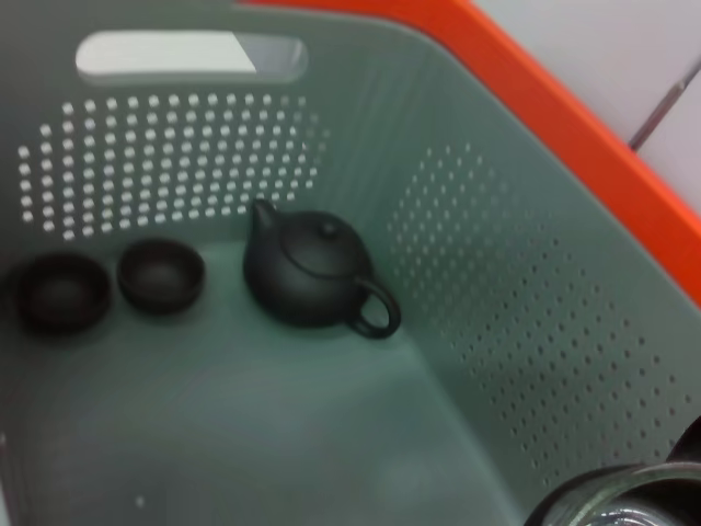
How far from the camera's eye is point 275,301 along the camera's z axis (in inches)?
14.73

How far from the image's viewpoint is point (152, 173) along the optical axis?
35.9 centimetres

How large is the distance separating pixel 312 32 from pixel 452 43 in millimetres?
72

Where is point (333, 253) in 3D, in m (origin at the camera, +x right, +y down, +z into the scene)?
(-0.013, -0.007, 0.373)

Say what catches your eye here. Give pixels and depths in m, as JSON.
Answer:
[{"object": "black teapot", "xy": [312, 269], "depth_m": 0.366}, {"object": "storage bin", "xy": [515, 330], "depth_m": 0.347}]

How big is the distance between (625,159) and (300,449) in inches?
8.38

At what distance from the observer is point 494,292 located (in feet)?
1.164

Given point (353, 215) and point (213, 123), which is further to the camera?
point (353, 215)

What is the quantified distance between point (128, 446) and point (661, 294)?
25.1 centimetres

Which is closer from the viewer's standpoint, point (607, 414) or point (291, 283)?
point (607, 414)

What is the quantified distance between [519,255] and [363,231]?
0.433 ft

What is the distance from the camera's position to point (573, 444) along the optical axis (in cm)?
32.8

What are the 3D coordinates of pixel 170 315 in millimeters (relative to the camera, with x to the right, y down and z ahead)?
(-107, 28, 379)

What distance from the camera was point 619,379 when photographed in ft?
0.985

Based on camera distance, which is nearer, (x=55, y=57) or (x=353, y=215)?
(x=55, y=57)

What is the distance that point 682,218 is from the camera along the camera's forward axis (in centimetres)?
26.6

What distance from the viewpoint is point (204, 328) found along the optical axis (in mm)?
383

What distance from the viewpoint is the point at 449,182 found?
0.369m
